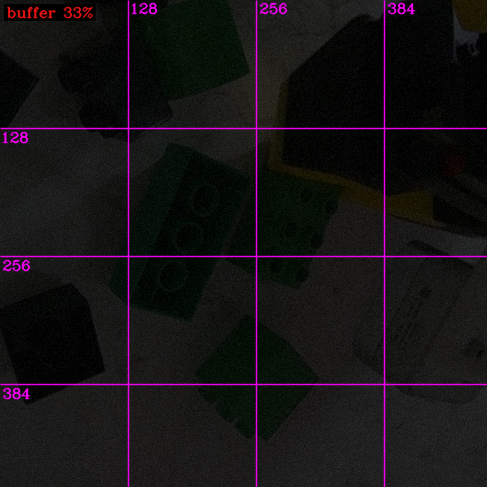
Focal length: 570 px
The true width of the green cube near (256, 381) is 4.3cm.
